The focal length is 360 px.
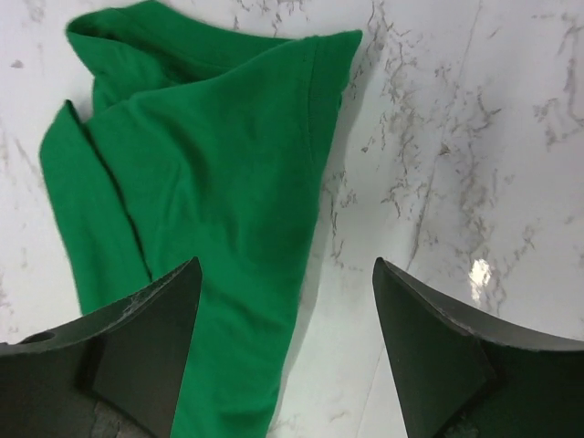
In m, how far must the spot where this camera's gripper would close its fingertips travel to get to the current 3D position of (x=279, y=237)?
0.037

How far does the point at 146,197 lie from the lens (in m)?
0.213

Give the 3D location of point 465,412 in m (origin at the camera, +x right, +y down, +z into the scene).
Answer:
(0.036, 0.039, 0.072)

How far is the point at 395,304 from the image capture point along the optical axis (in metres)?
0.119

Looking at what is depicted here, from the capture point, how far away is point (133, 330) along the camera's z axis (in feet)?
0.283

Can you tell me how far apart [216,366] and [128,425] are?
0.128 meters

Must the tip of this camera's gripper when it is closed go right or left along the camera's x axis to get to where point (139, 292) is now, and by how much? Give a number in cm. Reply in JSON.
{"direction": "left", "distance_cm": 4.4}

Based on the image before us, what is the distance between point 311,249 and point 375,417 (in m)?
0.101

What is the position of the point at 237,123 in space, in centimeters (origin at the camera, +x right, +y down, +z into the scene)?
(-2.5, -4.7, 17.3)

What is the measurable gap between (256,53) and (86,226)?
160 mm

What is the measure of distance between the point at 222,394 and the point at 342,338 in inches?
3.10

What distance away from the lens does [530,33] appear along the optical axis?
0.146m

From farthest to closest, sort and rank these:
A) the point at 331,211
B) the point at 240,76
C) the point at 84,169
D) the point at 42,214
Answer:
the point at 42,214 > the point at 84,169 > the point at 331,211 > the point at 240,76

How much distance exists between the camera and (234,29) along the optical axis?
19.3cm

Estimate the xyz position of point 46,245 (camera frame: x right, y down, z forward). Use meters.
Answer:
(-0.189, 0.020, 0.275)

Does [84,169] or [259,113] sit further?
[84,169]

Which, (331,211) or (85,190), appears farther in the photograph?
(85,190)

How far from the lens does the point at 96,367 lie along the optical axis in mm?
70

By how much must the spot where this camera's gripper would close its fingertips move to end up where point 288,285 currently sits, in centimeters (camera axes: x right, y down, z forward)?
(0.1, 1.4, 4.0)

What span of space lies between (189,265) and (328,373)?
0.114m

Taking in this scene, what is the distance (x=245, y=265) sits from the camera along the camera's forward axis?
7.44 inches

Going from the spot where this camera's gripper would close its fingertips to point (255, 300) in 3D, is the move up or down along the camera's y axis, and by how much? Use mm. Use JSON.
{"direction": "down", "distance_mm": 23}

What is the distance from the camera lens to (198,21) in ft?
0.652

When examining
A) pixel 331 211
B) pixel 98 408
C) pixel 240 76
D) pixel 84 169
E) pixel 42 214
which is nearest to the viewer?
pixel 98 408

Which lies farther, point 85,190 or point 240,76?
point 85,190

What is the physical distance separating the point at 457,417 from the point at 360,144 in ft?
0.425

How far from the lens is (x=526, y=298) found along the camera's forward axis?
16.1 cm
